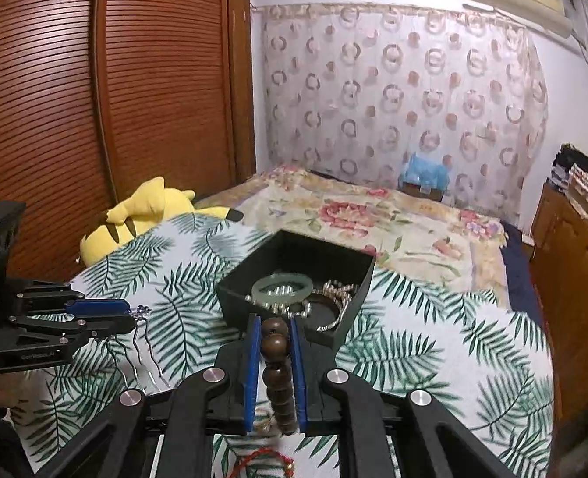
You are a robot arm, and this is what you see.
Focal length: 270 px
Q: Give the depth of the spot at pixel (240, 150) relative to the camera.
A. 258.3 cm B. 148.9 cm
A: B
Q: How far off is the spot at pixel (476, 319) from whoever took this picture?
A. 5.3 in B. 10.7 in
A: B
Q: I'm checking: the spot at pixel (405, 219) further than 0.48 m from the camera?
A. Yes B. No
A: A
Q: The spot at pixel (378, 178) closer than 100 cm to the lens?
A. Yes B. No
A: B
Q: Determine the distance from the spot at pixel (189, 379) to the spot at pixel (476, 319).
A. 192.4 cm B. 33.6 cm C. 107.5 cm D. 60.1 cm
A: B
